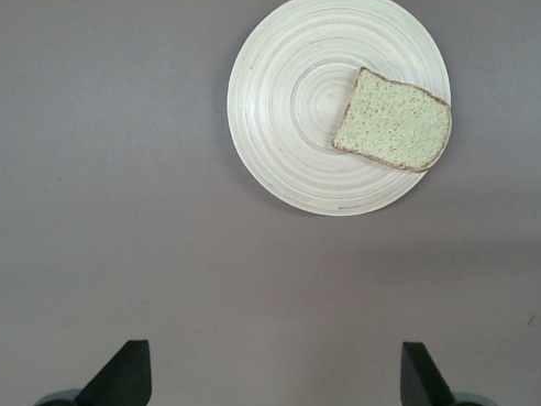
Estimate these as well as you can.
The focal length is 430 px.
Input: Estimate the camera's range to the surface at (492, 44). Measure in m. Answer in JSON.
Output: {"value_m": 0.583}
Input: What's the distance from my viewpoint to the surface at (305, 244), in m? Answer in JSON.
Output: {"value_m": 0.648}
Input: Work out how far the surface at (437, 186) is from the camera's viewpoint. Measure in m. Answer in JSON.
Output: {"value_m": 0.618}
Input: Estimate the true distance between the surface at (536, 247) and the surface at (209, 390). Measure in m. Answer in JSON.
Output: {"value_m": 0.557}
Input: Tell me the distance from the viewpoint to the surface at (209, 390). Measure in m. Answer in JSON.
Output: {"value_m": 0.691}
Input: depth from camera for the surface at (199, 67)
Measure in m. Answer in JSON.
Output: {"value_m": 0.627}
